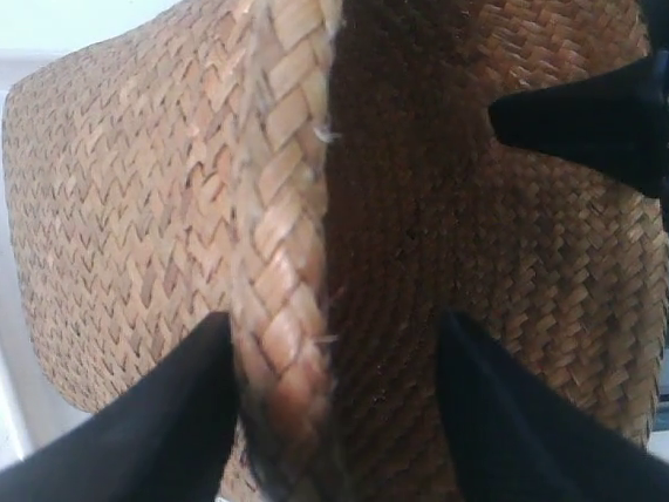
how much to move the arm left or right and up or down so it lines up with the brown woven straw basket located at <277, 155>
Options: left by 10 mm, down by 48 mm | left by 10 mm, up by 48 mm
left by 10 mm, up by 48 mm
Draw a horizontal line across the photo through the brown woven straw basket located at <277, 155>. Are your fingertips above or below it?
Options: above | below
below
